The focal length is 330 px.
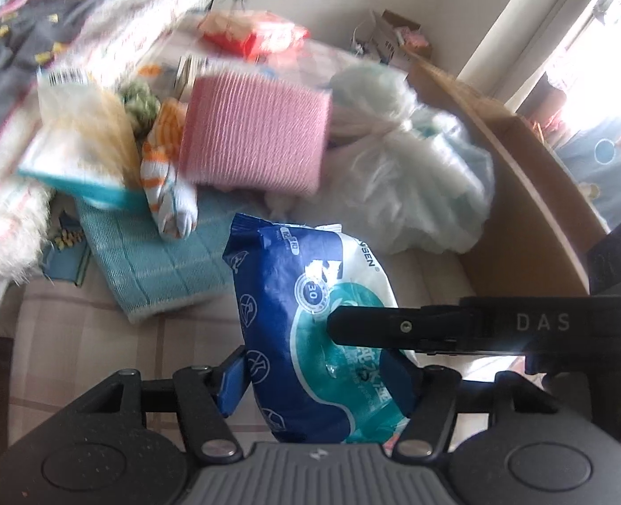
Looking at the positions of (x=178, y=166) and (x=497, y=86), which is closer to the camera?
(x=178, y=166)

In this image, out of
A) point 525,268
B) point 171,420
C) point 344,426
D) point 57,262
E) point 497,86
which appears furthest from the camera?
point 497,86

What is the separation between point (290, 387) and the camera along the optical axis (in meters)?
0.121

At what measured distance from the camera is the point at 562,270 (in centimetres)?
23.2

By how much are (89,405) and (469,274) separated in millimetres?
356

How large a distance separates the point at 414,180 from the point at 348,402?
192 millimetres

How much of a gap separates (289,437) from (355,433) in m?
0.028

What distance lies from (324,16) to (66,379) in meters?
2.167

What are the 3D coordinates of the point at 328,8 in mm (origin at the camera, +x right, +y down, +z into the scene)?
(97, -1493, 1625)

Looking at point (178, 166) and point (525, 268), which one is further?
point (525, 268)

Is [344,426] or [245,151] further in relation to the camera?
[245,151]

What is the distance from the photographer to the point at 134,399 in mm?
74

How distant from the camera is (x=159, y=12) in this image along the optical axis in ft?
1.263

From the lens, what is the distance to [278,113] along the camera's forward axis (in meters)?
0.221

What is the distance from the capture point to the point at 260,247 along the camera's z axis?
0.130 meters

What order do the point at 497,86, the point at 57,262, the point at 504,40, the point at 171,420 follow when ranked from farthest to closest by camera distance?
the point at 497,86 → the point at 504,40 → the point at 57,262 → the point at 171,420

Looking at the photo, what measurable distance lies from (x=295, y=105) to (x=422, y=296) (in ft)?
0.650

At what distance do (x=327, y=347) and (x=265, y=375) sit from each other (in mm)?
27

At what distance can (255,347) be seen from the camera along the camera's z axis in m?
0.122

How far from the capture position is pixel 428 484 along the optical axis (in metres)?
0.046

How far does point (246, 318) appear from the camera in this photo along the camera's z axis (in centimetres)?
12.5

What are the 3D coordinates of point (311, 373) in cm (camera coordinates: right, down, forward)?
(0.0, 4.7, 12.4)

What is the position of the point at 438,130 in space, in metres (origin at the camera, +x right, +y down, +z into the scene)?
(0.115, -0.112, 0.271)
